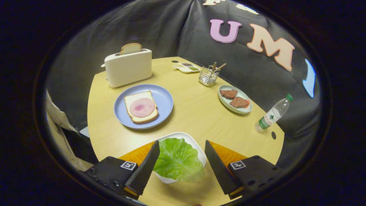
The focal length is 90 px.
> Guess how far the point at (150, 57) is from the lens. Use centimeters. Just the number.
34.9
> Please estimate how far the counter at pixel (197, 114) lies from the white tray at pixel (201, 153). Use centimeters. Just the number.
16.1
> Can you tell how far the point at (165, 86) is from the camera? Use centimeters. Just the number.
42.5
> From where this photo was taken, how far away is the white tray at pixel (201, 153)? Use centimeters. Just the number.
22.8
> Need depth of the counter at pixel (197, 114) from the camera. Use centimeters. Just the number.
34.2
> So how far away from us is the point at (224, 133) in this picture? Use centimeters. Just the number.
30.3
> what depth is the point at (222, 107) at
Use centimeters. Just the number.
39.6
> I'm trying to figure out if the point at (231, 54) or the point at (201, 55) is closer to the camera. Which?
point at (231, 54)
